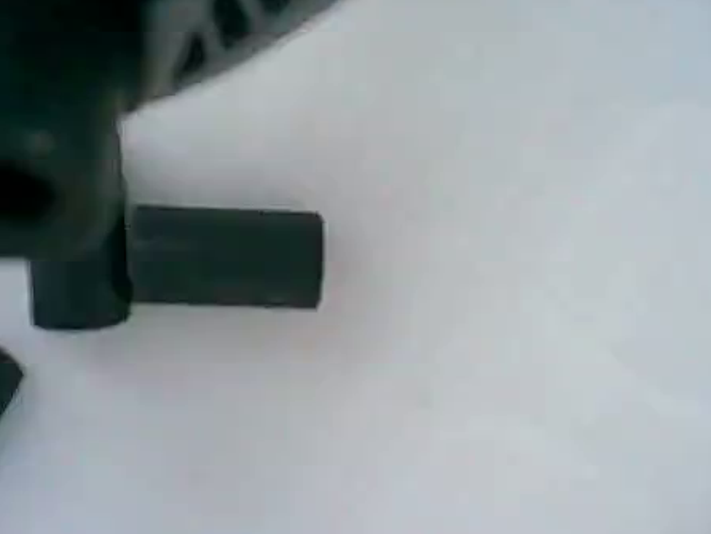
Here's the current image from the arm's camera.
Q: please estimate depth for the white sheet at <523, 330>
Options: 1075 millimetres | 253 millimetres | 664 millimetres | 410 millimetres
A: 253 millimetres
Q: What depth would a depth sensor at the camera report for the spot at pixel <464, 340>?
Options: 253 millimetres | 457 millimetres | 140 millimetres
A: 253 millimetres
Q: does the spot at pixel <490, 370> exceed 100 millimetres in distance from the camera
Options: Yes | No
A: Yes
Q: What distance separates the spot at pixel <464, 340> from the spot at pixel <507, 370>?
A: 18 millimetres
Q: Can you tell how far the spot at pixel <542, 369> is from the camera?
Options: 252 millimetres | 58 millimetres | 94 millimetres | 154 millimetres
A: 252 millimetres
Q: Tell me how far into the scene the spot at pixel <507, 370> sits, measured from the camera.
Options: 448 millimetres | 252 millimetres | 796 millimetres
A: 252 millimetres
